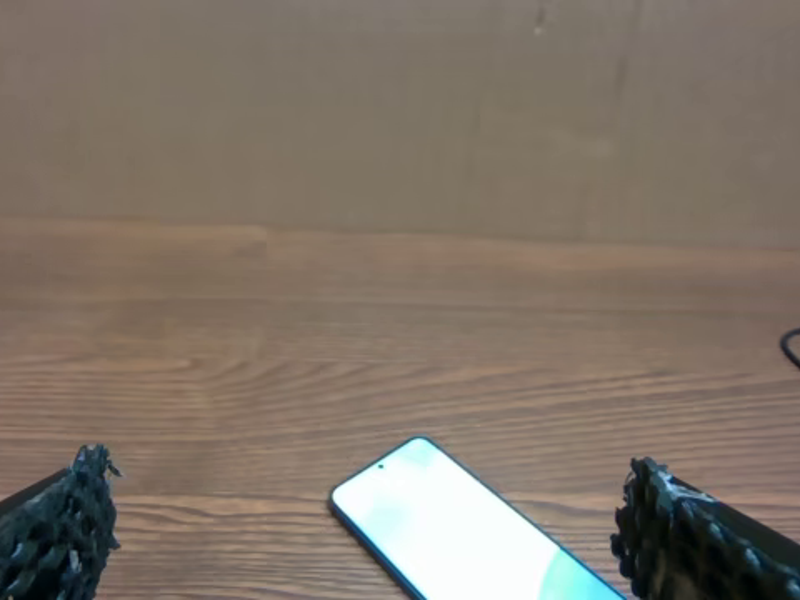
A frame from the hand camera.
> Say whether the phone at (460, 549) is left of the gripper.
no
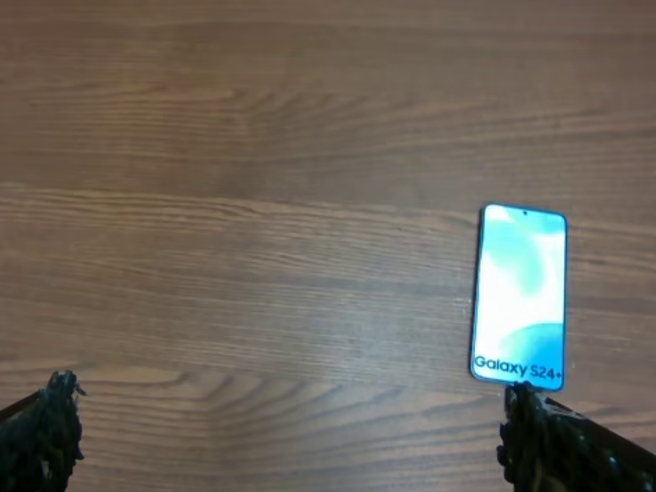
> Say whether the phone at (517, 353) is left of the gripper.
no
